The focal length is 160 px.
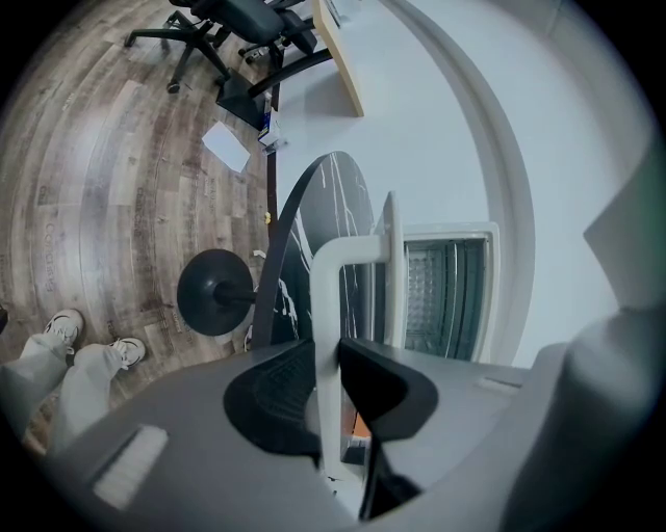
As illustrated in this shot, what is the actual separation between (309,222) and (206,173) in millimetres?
879

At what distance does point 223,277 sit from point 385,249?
0.794 m

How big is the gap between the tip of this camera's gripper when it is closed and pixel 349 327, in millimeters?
113

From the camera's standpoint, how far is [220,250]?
704mm

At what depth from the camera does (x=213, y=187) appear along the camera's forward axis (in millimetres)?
661

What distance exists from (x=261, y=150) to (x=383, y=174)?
0.875 metres

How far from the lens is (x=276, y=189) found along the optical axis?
99.0cm

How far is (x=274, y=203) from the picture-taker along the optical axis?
1007mm

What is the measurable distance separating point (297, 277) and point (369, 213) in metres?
0.467

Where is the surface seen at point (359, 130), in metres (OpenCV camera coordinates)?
(0.177, -0.768, 0.739)

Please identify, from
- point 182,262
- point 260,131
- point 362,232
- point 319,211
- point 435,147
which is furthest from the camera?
point 260,131

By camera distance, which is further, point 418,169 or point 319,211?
point 418,169

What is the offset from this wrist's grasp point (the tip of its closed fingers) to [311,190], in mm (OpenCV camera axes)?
(-23, -116, 19)

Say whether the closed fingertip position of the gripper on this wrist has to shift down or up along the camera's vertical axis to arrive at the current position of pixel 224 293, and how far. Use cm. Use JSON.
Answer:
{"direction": "down", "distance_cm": 9.0}

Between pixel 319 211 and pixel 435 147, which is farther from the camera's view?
pixel 435 147

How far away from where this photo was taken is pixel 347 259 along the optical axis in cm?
9.5

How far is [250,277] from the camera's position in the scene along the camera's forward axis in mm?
855

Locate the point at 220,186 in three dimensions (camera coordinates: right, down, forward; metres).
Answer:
(-0.582, -0.410, 0.693)

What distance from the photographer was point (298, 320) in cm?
10.5

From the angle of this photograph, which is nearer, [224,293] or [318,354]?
[318,354]

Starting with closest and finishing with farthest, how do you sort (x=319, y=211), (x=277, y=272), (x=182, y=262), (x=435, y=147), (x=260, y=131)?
(x=277, y=272) < (x=319, y=211) < (x=182, y=262) < (x=435, y=147) < (x=260, y=131)

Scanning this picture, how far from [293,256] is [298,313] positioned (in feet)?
0.132

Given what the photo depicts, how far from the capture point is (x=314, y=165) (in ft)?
0.471

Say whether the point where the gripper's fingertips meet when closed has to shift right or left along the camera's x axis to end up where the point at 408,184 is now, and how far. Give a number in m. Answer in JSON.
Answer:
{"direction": "right", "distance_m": 0.389}

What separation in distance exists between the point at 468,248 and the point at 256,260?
1.010m

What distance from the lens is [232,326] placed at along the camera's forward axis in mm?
720

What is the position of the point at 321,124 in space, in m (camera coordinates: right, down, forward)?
(-0.051, -0.902, 0.820)
